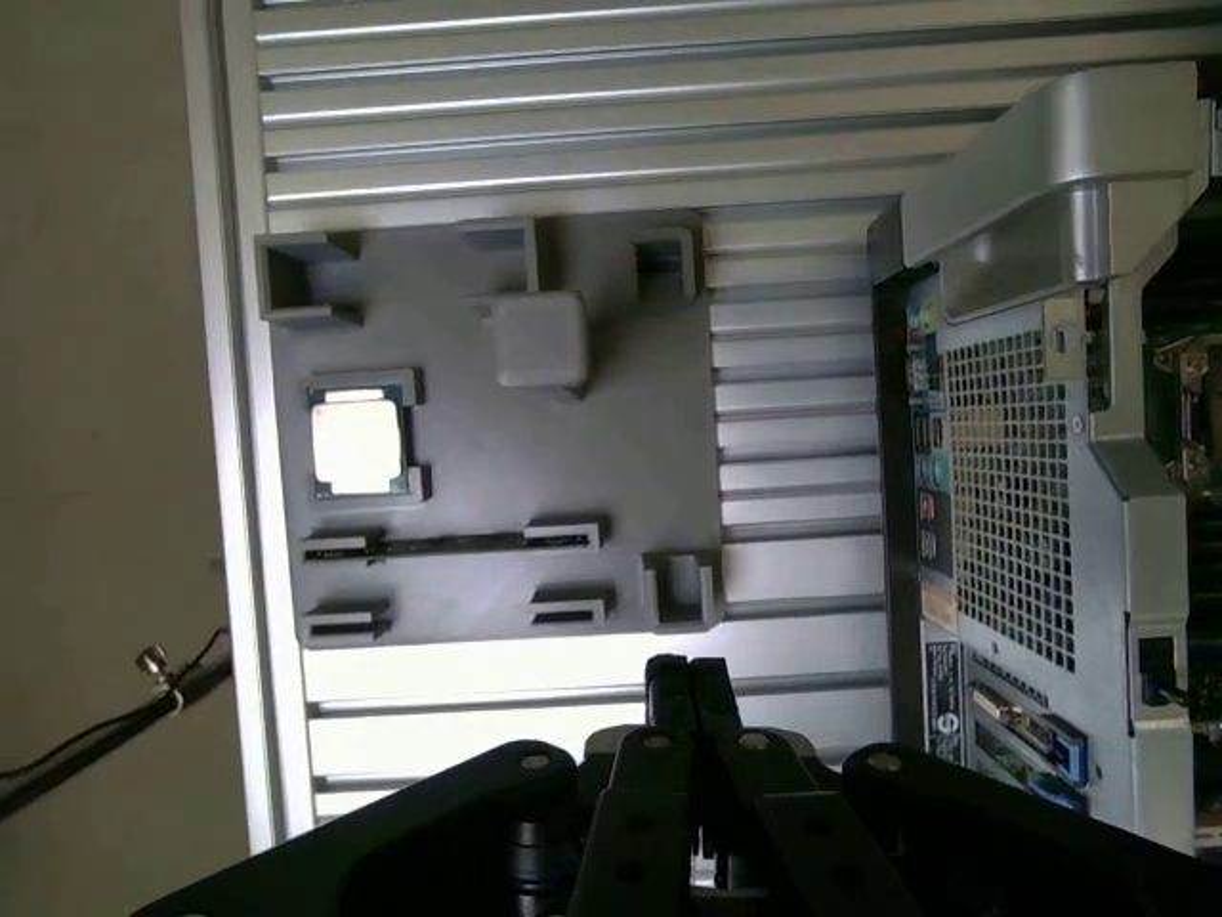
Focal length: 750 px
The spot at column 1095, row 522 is 6 in above the table.
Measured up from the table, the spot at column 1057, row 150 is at 6 in.
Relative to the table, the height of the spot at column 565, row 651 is 0 in.
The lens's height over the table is 15 in.
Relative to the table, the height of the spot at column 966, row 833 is 11 in.
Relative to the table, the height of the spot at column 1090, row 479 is 6 in.
